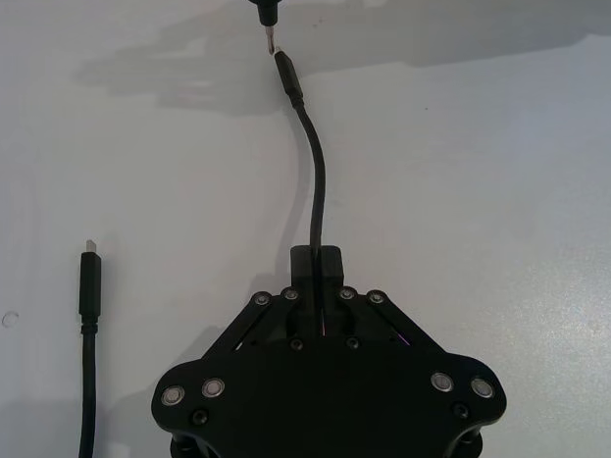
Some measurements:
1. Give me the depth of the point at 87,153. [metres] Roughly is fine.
about 0.24 m
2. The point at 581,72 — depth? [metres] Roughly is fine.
about 0.25 m
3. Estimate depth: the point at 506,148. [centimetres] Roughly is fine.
about 23 cm
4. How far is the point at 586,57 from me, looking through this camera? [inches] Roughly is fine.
about 10 in
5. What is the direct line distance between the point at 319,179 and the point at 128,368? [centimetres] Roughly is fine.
about 13 cm
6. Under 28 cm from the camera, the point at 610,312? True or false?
true
